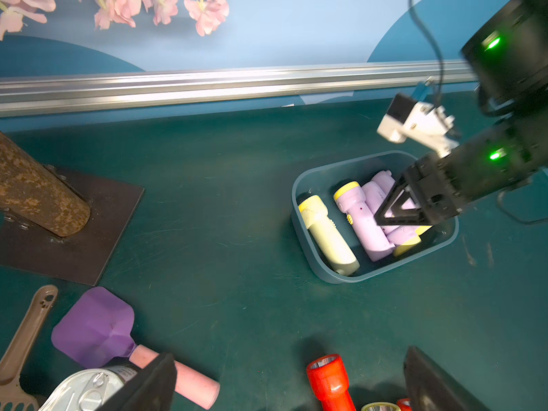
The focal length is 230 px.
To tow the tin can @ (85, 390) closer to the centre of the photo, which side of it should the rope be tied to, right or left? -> Right
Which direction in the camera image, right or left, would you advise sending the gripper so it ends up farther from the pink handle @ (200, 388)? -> Right
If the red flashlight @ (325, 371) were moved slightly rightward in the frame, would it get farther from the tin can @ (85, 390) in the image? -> Yes
